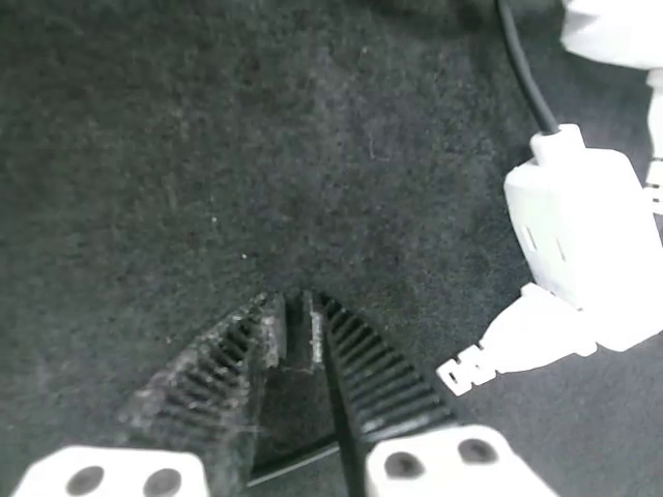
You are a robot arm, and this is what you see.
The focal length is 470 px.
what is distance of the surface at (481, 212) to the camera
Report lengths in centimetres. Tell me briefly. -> Relative to the camera, the surface at (481, 212) sits at a depth of 14.1 centimetres.
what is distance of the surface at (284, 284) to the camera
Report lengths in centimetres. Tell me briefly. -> Relative to the camera, the surface at (284, 284) sits at a depth of 12.9 centimetres.
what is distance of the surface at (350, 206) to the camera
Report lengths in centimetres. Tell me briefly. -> Relative to the camera, the surface at (350, 206) sits at a depth of 12.9 centimetres.
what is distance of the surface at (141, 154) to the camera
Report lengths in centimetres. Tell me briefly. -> Relative to the camera, the surface at (141, 154) sits at a depth of 11.0 centimetres.
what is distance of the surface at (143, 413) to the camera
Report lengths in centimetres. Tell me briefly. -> Relative to the camera, the surface at (143, 413) sits at a depth of 8.6 centimetres.
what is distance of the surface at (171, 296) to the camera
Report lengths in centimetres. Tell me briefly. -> Relative to the camera, the surface at (171, 296) sits at a depth of 12.2 centimetres.
